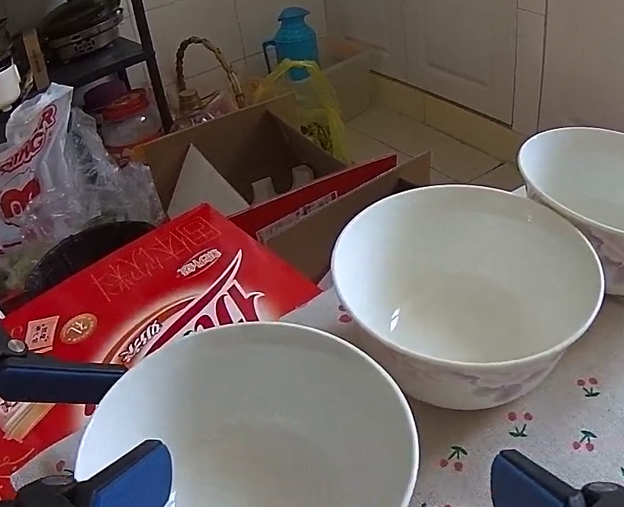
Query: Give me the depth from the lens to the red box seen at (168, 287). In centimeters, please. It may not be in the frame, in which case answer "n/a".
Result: 53.8 cm
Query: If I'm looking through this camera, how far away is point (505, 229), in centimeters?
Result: 25.3 cm
